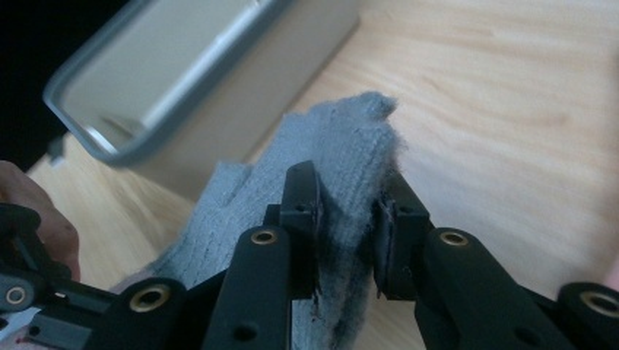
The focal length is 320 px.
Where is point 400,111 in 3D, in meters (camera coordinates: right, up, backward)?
(0.070, 0.048, -0.242)

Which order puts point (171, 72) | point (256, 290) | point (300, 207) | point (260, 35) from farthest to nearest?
1. point (171, 72)
2. point (260, 35)
3. point (300, 207)
4. point (256, 290)

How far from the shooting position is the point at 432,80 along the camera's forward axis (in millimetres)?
245

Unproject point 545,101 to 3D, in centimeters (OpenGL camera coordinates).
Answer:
(15.3, 4.7, -20.4)

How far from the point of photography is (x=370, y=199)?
0.088 metres

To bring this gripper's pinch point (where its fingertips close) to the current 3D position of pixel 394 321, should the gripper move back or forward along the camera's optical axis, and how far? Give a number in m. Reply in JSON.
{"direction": "forward", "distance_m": 0.062}

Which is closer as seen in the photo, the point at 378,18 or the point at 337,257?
the point at 337,257

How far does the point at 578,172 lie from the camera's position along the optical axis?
0.176 meters

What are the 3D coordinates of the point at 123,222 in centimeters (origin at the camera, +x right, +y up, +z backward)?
(-17.6, -4.5, -29.9)

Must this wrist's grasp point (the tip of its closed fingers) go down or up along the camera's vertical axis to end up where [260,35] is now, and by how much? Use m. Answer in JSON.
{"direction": "up", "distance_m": 0.106}

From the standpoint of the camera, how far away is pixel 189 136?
8.61 inches

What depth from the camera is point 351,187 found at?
0.092 metres

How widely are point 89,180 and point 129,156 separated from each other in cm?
20.1

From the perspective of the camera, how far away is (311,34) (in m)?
0.265

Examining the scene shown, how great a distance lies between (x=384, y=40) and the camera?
28.8 cm

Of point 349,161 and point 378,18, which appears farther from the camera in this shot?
point 378,18

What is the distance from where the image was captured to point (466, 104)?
0.224 metres

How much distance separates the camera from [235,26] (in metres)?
0.398

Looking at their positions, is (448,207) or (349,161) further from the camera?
(448,207)

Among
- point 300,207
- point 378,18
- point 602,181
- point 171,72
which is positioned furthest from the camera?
point 171,72

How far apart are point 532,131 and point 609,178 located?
46 millimetres

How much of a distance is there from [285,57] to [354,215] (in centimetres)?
19.8

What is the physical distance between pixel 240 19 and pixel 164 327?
1.382 feet

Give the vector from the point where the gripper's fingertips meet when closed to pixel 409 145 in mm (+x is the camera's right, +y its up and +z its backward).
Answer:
(62, 28, -113)

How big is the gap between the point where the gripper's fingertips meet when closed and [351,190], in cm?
2.1

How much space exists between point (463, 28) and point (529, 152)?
12.7cm
